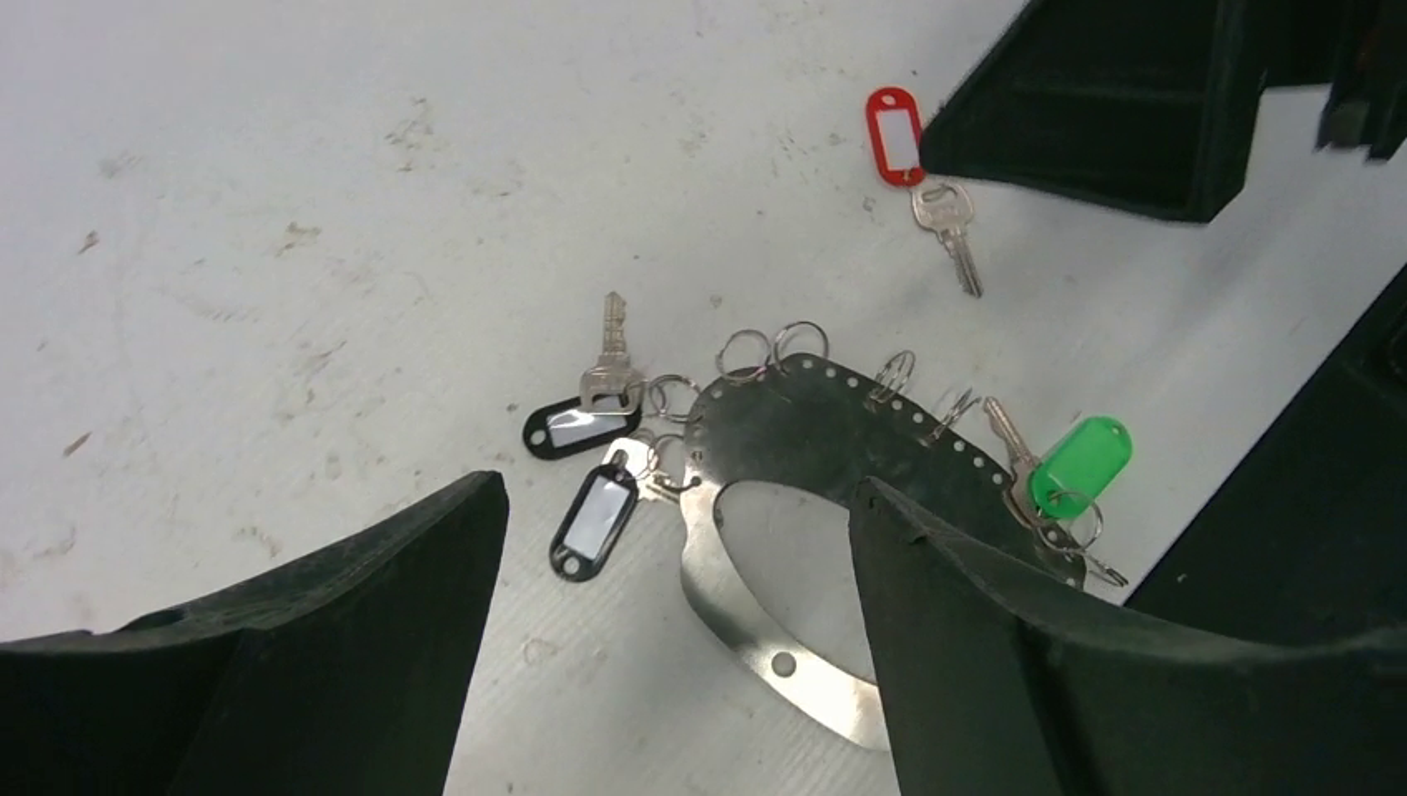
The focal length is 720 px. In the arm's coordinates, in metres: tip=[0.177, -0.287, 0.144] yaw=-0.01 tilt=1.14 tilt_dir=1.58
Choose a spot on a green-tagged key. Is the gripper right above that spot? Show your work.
Green-tagged key: at (1092, 455)
Going straight down, the gripper lands at: (698, 537)
Gap right in the picture ≈ 0.151 m
Gap up in the picture ≈ 0.032 m
Picture right, in the arm's axes = (cos(yaw), sin(yaw)) = (cos(-0.01), sin(-0.01)) = (1.000, -0.010)
Picture up, in the arm's axes = (-sin(yaw), cos(yaw)) = (0.010, 1.000)
Move = gap right × picture right + gap up × picture up = 0.151 × (1.000, -0.010) + 0.032 × (0.010, 1.000) = (0.151, 0.030) m
Goal = tip + move = (0.177, -0.287) + (0.151, 0.030) = (0.328, -0.257) m
Length of the move = √(0.151² + 0.030²) = 0.154 m
Lined up (within 0.02 m)? 0.154 ≥ 0.02, so no
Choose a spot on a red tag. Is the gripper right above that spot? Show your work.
Red tag: at (891, 108)
Going straight down, the gripper lands at: (698, 537)
Gap right in the picture ≈ 0.082 m
Gap up in the picture ≈ 0.186 m
Picture right, in the arm's axes = (cos(yaw), sin(yaw)) = (cos(-0.01), sin(-0.01)) = (1.000, -0.010)
Picture up, in the arm's axes = (-sin(yaw), cos(yaw)) = (0.010, 1.000)
Move = gap right × picture right + gap up × picture up = 0.082 × (1.000, -0.010) + 0.186 × (0.010, 1.000) = (0.084, 0.185) m
Goal = tip + move = (0.177, -0.287) + (0.084, 0.185) = (0.261, -0.102) m
Length of the move = √(0.084² + 0.185²) = 0.203 m
Lined up (within 0.02 m)? 0.203 ≥ 0.02, so no
